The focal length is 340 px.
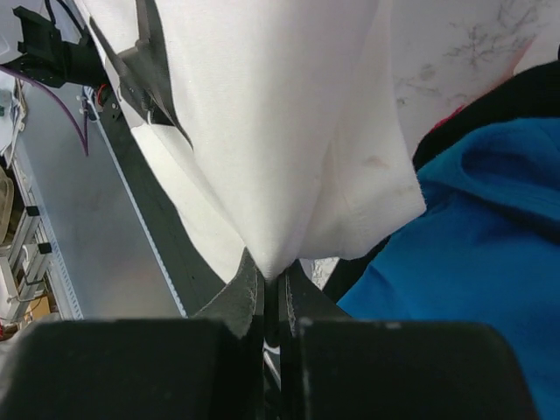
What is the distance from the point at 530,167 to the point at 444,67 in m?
0.172

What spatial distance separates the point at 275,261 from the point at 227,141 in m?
0.040

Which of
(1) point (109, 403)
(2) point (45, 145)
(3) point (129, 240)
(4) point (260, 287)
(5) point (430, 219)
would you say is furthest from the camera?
(2) point (45, 145)

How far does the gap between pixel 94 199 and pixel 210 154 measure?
0.646 m

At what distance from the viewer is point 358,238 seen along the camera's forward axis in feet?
0.390

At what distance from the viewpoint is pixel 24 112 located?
0.852 metres

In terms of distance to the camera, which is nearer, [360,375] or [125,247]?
[360,375]

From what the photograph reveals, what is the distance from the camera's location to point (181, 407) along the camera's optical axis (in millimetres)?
29

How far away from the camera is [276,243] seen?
0.107m

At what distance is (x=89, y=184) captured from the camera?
666 millimetres

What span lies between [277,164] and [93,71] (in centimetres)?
59.2

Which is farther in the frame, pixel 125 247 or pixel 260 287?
pixel 125 247

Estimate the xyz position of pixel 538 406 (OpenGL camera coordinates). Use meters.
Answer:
(0.120, -0.090, -0.156)

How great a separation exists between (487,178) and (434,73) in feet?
0.572

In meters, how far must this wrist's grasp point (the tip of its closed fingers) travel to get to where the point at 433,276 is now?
0.076

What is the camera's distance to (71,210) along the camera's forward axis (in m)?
0.728

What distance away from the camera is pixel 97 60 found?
0.561 m

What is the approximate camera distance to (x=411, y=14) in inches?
11.18

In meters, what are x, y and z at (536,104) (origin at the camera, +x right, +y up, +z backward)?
(0.108, 0.044, -0.142)

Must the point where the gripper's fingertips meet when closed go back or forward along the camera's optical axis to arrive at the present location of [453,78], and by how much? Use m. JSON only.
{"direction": "forward", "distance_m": 0.120}

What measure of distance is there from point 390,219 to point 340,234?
1.8 centimetres

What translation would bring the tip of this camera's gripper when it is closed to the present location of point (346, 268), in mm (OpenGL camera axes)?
(52, -21, -100)

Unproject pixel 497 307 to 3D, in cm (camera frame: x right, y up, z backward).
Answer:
(9.6, -4.3, -14.9)

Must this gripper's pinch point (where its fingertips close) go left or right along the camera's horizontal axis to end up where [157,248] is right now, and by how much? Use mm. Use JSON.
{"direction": "left", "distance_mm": 186}

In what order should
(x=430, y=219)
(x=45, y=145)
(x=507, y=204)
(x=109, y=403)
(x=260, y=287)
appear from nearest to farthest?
(x=109, y=403)
(x=260, y=287)
(x=507, y=204)
(x=430, y=219)
(x=45, y=145)

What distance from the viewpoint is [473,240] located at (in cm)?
14.5

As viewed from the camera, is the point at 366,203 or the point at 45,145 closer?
the point at 366,203
